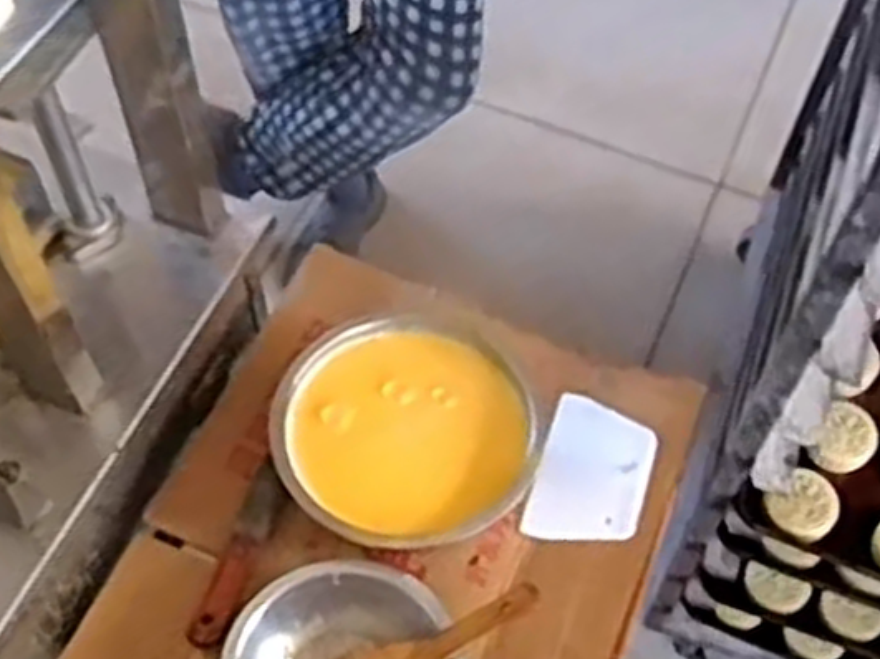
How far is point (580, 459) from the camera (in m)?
1.071
